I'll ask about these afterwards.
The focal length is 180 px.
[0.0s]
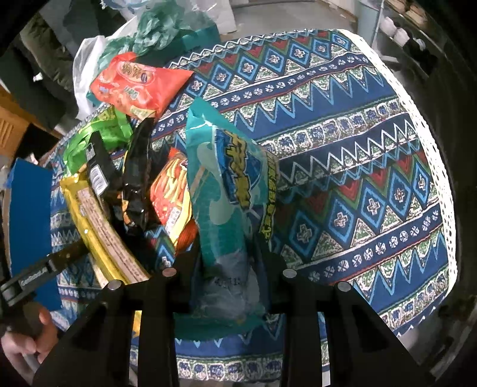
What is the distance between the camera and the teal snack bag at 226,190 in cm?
Roughly 9.5 cm.
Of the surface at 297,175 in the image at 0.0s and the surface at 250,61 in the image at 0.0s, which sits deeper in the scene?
The surface at 250,61 in the image at 0.0s is further away.
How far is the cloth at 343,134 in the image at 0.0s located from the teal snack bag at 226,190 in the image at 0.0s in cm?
Straight line: 14.0 cm.
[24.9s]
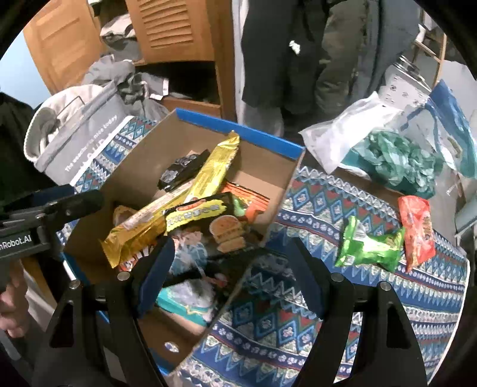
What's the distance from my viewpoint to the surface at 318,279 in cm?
Close to 7.0 cm.
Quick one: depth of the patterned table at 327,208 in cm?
Somewhere near 26.7 cm.
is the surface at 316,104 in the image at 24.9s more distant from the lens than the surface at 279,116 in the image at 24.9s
no
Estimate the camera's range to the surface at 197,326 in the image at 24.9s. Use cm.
Somewhere near 21.1 cm.
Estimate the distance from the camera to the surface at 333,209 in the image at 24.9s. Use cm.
The depth is 26.6 cm.
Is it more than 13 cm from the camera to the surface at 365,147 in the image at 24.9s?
yes
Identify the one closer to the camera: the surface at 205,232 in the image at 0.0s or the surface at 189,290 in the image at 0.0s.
The surface at 189,290 in the image at 0.0s, I think.
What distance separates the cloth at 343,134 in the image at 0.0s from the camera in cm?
Roughly 15.3 cm.
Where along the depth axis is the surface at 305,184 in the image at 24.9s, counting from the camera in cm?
The depth is 30.4 cm.
